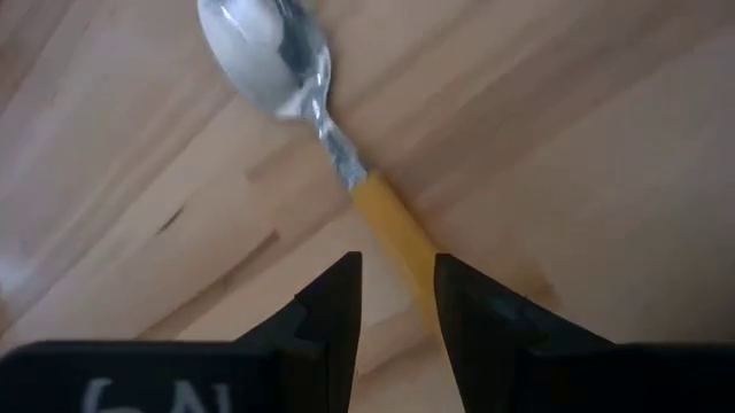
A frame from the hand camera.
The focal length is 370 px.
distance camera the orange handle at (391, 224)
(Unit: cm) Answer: Around 12.2 cm
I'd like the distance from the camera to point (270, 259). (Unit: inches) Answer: Around 5.9 in
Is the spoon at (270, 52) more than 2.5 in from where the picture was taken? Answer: Yes
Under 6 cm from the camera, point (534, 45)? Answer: No
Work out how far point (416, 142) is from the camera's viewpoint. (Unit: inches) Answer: Around 4.9 in
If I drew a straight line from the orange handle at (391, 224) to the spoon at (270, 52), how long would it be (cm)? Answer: Around 7.6 cm
